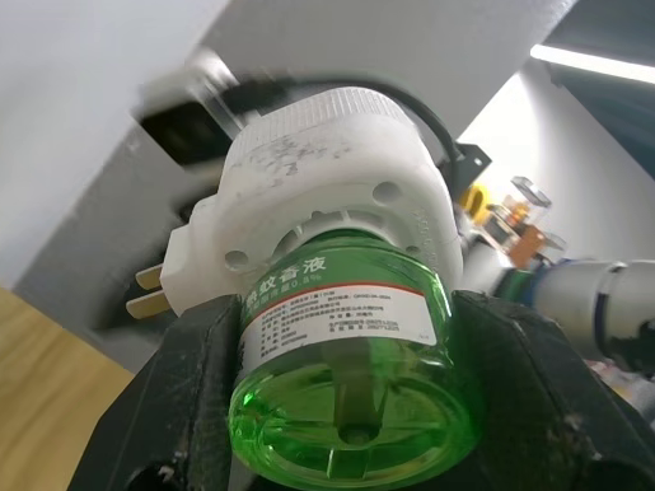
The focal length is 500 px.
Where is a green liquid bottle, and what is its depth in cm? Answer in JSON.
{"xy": [355, 394], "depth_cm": 7.5}
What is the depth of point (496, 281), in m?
0.313
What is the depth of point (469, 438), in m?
0.081
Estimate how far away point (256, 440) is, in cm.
8.3
